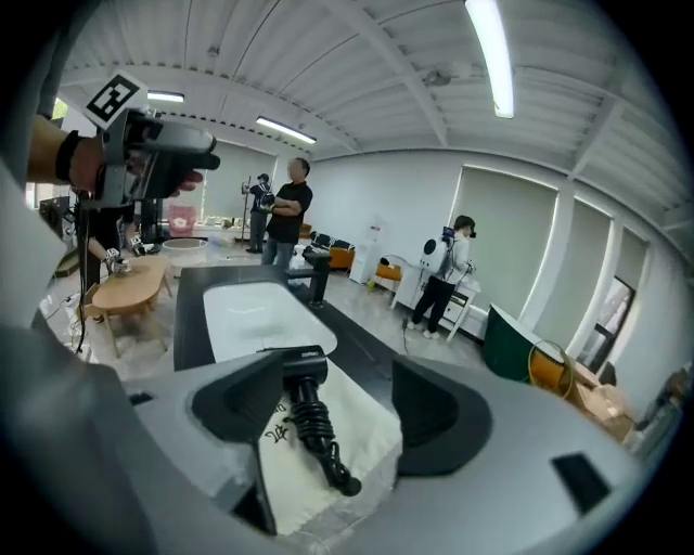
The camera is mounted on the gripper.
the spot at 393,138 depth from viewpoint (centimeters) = 238
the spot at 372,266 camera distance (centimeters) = 315
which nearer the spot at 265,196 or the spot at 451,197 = spot at 451,197
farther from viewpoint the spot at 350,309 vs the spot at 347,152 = spot at 347,152
